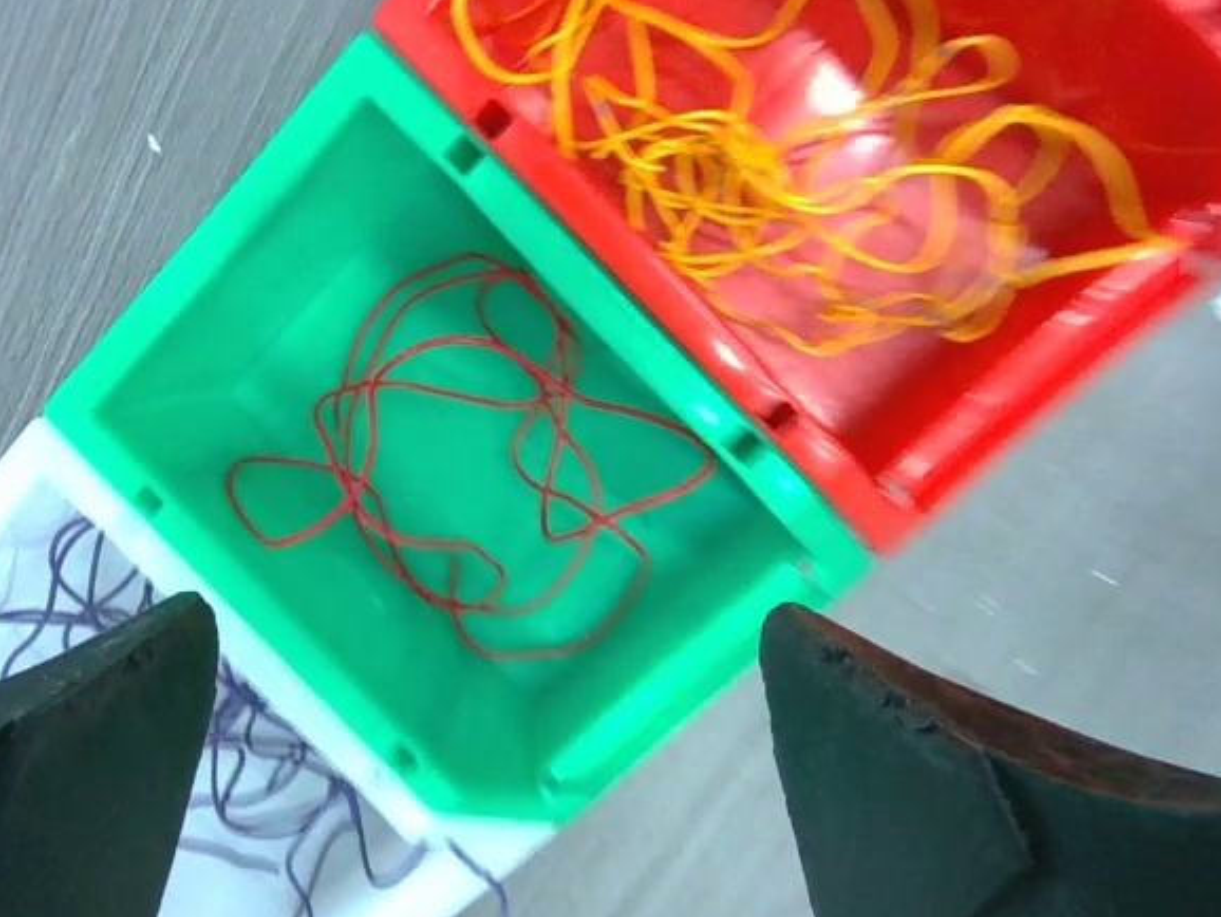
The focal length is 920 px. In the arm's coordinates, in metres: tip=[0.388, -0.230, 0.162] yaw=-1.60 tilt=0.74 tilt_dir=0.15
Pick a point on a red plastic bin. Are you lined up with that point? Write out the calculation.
Red plastic bin: pixel (1169, 64)
Going straight down, the gripper lands at: (563, 496)
Gap right in the picture ≈ 0.130 m
Gap up in the picture ≈ 0.102 m
Picture right, in the arm's axes = (cos(yaw), sin(yaw)) = (cos(-1.60), sin(-1.60)) = (-0.029, -1.000)
Picture up, in the arm's axes = (-sin(yaw), cos(yaw)) = (1.000, -0.029)
Move = gap right × picture right + gap up × picture up = 0.130 × (-0.029, -1.000) + 0.102 × (1.000, -0.029) = (0.098, -0.133) m
New position = tip + move = (0.388, -0.230) + (0.098, -0.133) = (0.486, -0.363) m
Length of the move = √(0.098² + (-0.133)²) = 0.165 m
Lined up (within 0.02 m)? 0.165 ≥ 0.02, so no
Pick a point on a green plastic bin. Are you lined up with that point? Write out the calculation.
Green plastic bin: pixel (372, 195)
Going straight down, the gripper lands at: (563, 496)
Gap right in the picture ≈ -0.051 m
Gap up in the picture ≈ 0.086 m
Picture right, in the arm's axes = (cos(yaw), sin(yaw)) = (cos(-1.60), sin(-1.60)) = (-0.029, -1.000)
Picture up, in the arm's axes = (-sin(yaw), cos(yaw)) = (1.000, -0.029)
Move = gap right × picture right + gap up × picture up = -0.051 × (-0.029, -1.000) + 0.086 × (1.000, -0.029) = (0.087, 0.049) m
New position = tip + move = (0.388, -0.230) + (0.087, 0.049) = (0.475, -0.181) m
Length of the move = √(0.087² + 0.049²) = 0.100 m
Lined up (within 0.02 m)? 0.100 ≥ 0.02, so no
